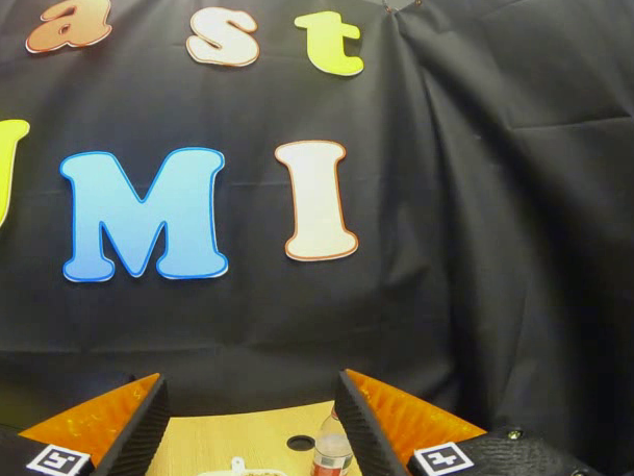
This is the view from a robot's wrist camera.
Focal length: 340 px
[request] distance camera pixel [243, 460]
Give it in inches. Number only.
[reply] 16.3
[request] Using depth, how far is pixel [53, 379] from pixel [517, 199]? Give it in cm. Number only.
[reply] 112.5
